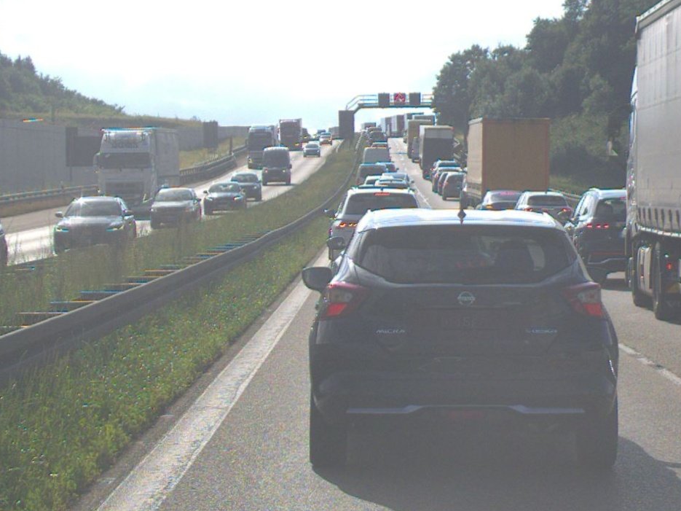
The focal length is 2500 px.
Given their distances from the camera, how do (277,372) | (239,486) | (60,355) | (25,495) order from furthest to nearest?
1. (277,372)
2. (60,355)
3. (239,486)
4. (25,495)

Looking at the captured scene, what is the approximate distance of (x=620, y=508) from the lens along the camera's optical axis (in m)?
12.5

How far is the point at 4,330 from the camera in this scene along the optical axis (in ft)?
49.5

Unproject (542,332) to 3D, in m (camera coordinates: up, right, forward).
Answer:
(-0.41, 1.09, 13.42)

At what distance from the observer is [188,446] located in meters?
15.5

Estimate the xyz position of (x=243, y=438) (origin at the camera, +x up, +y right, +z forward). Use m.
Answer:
(-1.15, -0.61, 15.86)

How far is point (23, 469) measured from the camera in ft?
39.9

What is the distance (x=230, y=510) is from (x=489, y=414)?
1758 mm

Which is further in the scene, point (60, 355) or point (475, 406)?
point (60, 355)

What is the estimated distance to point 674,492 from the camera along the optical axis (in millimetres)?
13113

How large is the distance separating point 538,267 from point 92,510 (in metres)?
2.78

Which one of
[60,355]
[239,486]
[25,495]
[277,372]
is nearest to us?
[25,495]

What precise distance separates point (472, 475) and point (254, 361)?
9368 mm

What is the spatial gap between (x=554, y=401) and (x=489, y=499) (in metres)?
0.68

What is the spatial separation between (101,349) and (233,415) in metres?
1.08

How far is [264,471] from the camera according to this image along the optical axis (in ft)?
46.2

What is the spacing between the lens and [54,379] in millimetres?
15445

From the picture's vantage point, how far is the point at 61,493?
1205 cm

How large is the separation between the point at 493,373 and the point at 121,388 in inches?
137

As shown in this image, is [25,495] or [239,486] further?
[239,486]

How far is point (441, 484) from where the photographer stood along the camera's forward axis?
13.5 m

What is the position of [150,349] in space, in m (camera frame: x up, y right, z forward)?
(-0.70, -1.42, 18.66)

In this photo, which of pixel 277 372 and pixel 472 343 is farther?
pixel 277 372
